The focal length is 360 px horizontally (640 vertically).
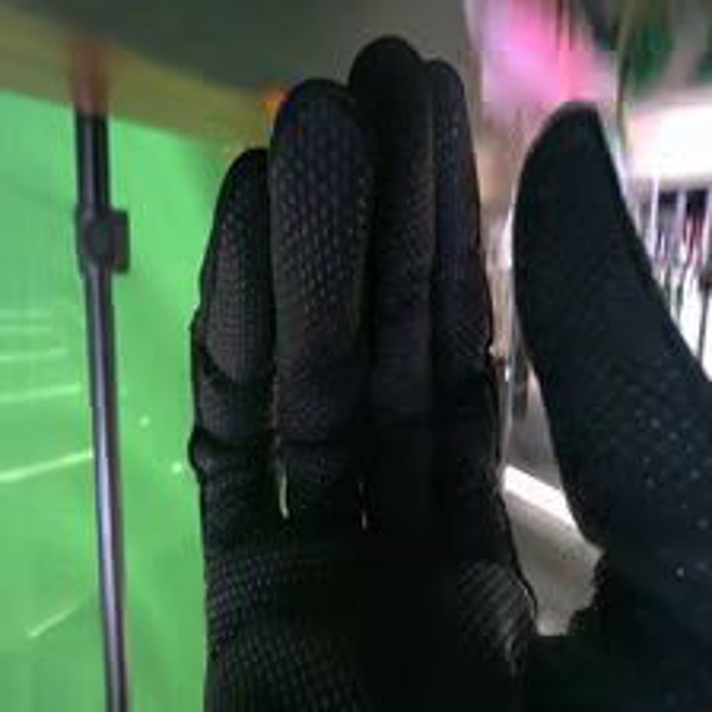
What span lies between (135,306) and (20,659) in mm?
547

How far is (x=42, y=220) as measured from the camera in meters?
0.839

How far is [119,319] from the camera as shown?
95.8cm

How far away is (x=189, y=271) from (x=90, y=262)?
2.839 ft

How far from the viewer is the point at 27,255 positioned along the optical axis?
82.5 centimetres

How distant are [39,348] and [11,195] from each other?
0.654 ft

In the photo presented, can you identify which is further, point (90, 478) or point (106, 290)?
point (90, 478)

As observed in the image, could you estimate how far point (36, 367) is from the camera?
84.8 cm

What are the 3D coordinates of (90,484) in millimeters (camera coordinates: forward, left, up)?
(945, 714, -196)

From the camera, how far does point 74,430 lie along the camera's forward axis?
911 millimetres

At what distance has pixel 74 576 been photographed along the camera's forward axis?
3.079 ft

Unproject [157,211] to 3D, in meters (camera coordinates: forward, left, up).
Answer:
(1.004, 0.569, 0.226)

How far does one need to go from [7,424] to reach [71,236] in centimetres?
27.8

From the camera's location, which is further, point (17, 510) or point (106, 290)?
point (17, 510)

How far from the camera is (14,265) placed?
2.660ft

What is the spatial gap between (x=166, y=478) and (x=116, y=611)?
2.824 feet

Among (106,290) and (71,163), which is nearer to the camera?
(106,290)

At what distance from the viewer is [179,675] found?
1.164 meters

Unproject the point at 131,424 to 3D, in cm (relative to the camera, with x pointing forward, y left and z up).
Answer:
(100.1, 63.9, -11.1)

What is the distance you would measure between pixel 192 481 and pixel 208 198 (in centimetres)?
50.5

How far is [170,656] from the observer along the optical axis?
44.77 inches
